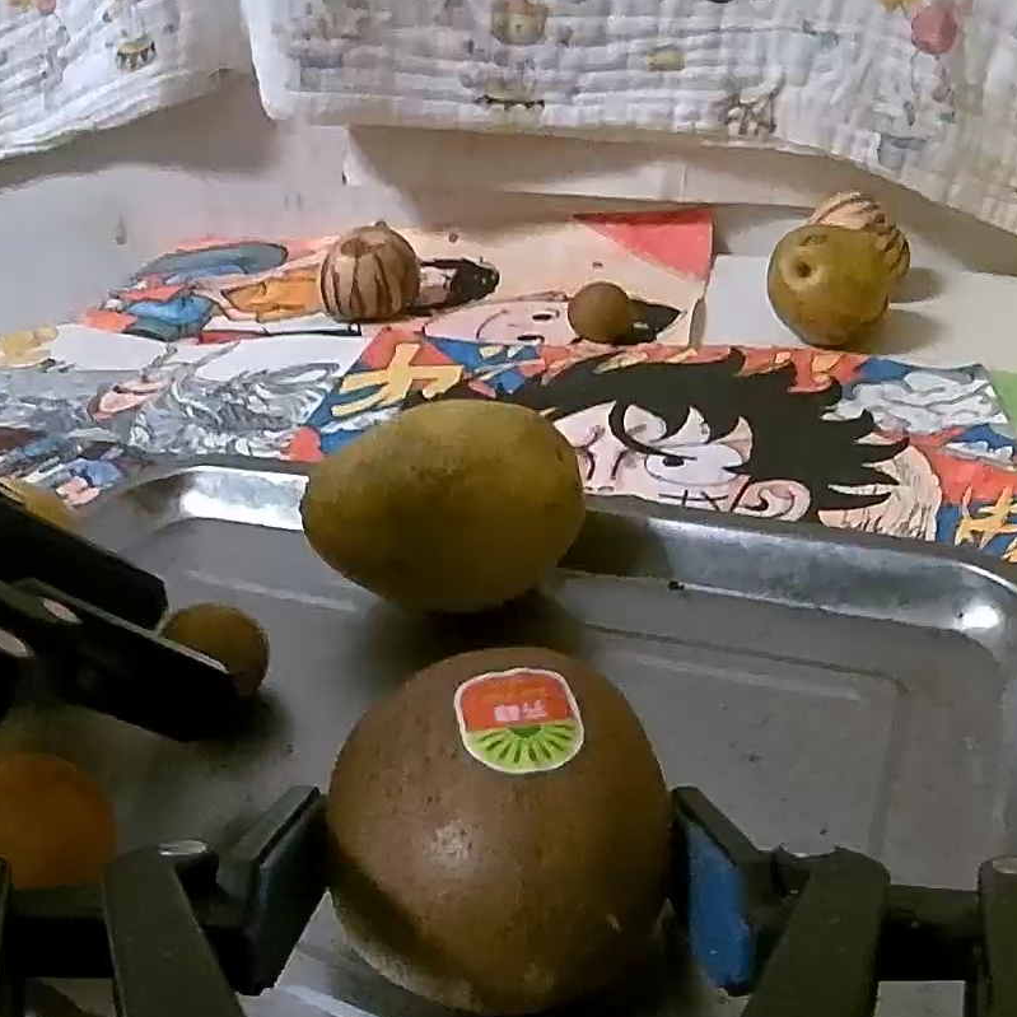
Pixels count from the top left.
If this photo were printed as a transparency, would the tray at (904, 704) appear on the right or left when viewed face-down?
left

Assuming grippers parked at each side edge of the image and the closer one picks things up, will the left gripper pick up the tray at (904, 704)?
no

